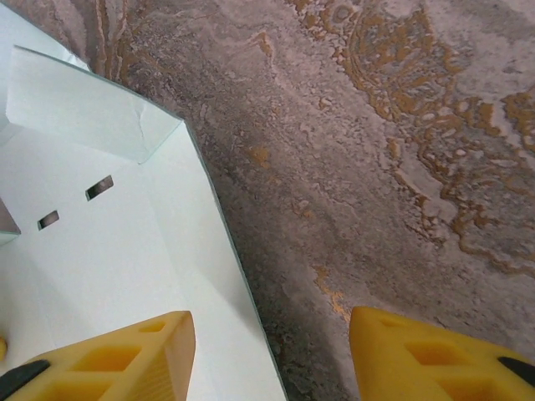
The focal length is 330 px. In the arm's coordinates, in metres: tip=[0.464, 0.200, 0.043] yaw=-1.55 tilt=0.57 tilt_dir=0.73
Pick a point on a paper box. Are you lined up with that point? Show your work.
Paper box: pixel (119, 251)
Where the gripper would land: (298, 298)
Offset right in the picture ≈ -0.084 m
Offset up in the picture ≈ 0.013 m
Picture right, in the arm's axes = (cos(yaw), sin(yaw)) = (cos(-1.55), sin(-1.55)) = (0.021, -1.000)
Picture up, in the arm's axes = (-sin(yaw), cos(yaw)) = (1.000, 0.021)
Move = offset right × picture right + offset up × picture up = -0.084 × (0.021, -1.000) + 0.013 × (1.000, 0.021) = (0.011, 0.084) m
New position = tip + move = (0.464, 0.200) + (0.011, 0.084) = (0.475, 0.284) m
Distance to move = √(0.011² + 0.084²) = 0.085 m
Lined up (within 0.02 m)? 0.085 ≥ 0.02, so no
